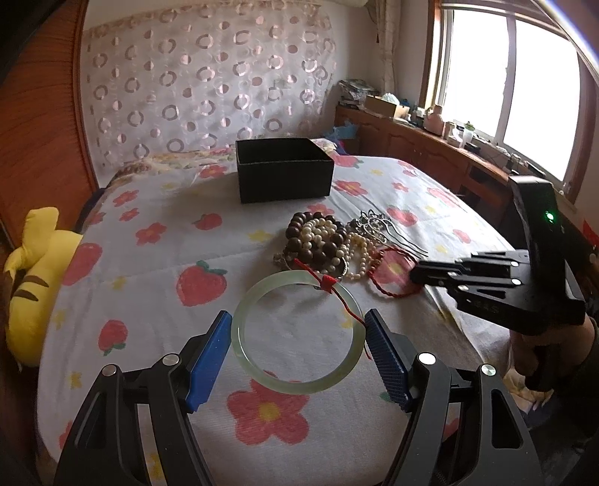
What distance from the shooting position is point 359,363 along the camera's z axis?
150 mm

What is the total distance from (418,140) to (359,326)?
5.357 feet

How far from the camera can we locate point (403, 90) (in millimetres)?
1586

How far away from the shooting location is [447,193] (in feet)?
1.320

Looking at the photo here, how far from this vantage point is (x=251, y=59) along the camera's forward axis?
4.580 feet

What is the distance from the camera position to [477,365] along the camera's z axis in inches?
5.49

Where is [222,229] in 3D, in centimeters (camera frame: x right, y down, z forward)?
(-8.8, -2.9, 25.4)

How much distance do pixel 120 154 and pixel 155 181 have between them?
6.151 feet

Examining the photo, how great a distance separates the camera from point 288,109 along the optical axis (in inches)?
72.02

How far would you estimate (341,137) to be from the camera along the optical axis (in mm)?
1757

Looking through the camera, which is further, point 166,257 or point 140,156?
point 140,156

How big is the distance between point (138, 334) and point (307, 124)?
7.440 feet

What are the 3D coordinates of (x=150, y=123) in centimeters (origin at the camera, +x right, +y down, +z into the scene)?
(-126.0, -111.1, 141.6)

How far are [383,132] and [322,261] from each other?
70.63 inches

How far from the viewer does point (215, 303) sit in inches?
7.09

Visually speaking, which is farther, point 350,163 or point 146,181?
point 350,163

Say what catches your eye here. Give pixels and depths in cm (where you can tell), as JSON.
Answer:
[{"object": "circle-patterned curtain", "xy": [209, 86], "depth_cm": 143.9}, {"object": "wooden sideboard", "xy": [429, 150], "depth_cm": 123.1}, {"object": "yellow plush toy", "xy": [34, 280]}, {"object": "pale green jade bangle", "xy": [262, 373]}]
